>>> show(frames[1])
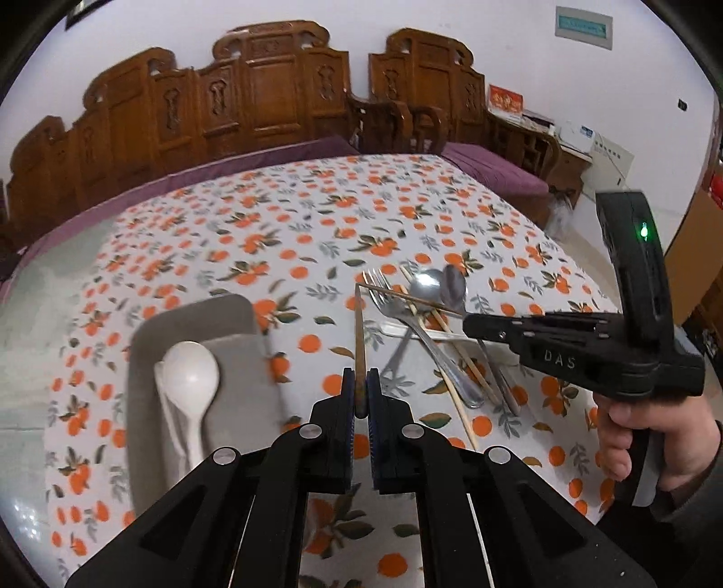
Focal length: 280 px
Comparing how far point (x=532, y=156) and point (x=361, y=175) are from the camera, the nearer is point (x=361, y=175).
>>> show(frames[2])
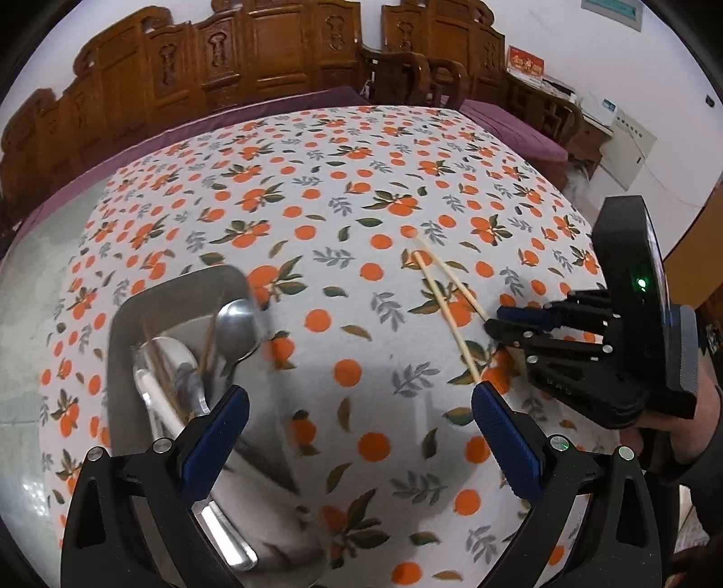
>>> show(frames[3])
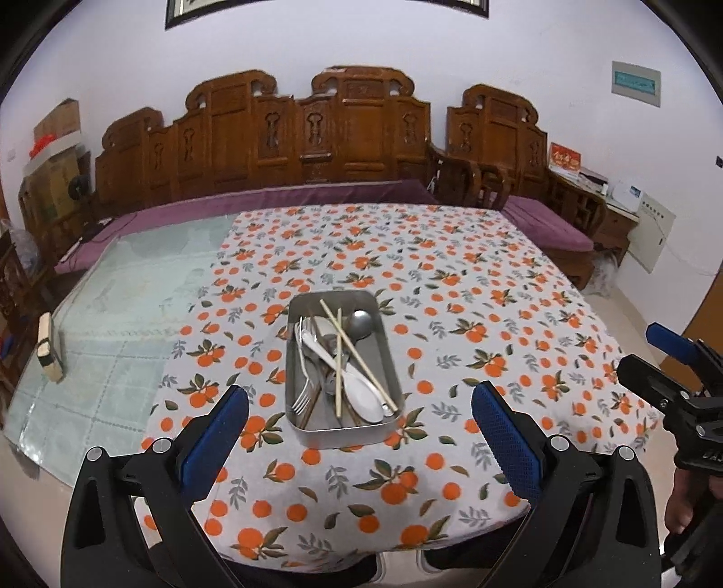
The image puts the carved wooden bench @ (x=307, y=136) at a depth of 119.3 cm.
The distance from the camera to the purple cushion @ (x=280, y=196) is 116.1 cm.
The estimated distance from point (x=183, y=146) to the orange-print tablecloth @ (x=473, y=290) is 158.8 cm.
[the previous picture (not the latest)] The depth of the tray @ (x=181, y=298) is 18.2 cm.
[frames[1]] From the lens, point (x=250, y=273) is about 32.2 cm away.
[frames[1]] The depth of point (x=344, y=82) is 96.4 cm.
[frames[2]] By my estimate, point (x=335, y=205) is 29.9 cm from the camera.
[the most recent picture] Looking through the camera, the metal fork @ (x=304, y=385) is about 33.9 cm away.
